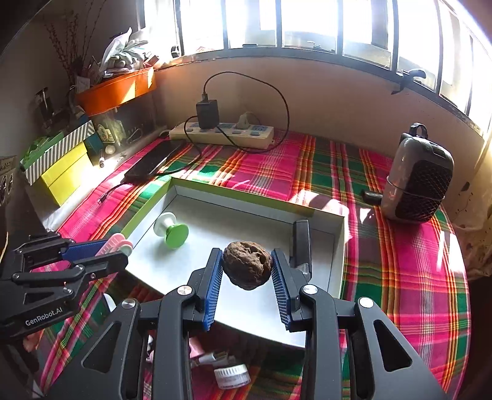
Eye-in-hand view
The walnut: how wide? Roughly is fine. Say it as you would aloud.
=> three centimetres
